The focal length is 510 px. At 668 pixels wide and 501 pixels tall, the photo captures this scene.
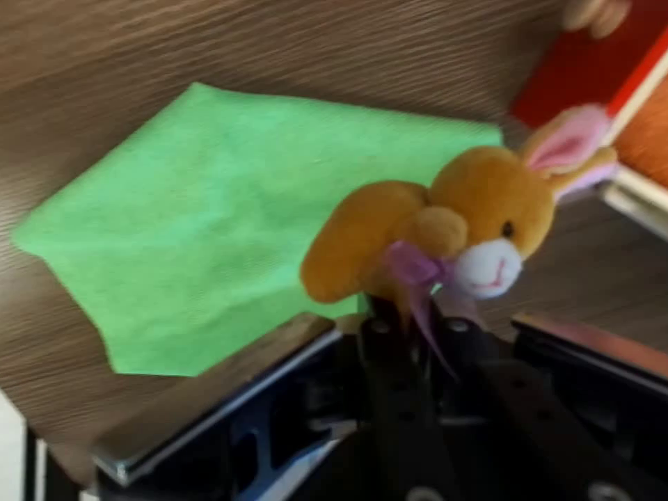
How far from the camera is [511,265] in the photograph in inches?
5.49

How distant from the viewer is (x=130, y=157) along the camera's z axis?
0.975ft

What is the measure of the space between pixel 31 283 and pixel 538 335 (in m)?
0.339

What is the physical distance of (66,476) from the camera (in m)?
0.444

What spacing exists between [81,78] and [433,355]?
25.5cm

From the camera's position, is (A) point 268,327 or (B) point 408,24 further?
(A) point 268,327

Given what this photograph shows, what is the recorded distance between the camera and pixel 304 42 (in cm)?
27.8

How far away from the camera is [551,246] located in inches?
13.94

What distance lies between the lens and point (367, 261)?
0.494 ft

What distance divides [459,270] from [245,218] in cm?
20.8

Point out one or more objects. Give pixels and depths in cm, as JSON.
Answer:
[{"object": "drawer", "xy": [589, 74], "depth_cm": 25.4}]

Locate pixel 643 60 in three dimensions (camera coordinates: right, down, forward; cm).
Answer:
(13.2, -8.1, 22.5)

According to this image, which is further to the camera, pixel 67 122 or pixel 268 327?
pixel 268 327

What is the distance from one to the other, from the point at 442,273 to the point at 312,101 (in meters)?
0.182

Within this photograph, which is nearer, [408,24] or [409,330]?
[409,330]

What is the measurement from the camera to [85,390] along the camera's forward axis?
396 millimetres

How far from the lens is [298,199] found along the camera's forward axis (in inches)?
12.66

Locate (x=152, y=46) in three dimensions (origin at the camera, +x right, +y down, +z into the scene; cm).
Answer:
(-9.8, -11.1, 27.2)
